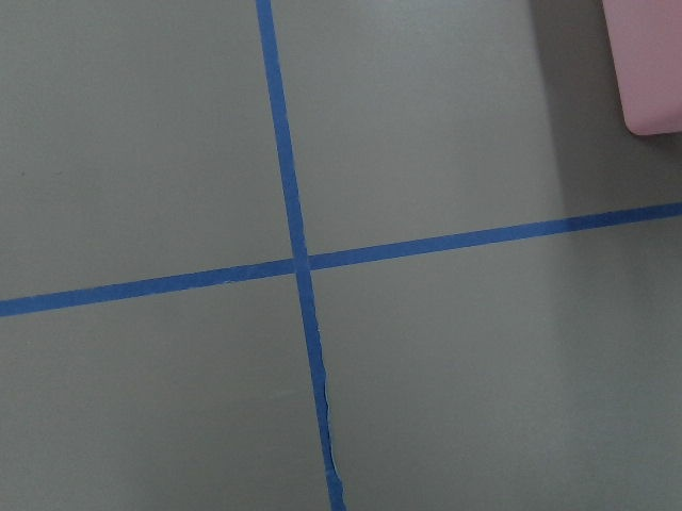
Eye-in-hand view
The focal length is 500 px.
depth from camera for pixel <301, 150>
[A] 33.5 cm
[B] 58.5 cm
A
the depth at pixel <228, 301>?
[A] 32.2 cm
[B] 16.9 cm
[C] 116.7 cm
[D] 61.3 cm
A
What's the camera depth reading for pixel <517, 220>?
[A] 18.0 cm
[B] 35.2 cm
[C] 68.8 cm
B
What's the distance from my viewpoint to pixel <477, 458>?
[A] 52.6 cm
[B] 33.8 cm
B
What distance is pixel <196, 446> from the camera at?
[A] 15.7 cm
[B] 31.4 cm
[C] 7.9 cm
B
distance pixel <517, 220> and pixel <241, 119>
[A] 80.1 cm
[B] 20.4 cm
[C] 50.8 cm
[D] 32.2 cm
B
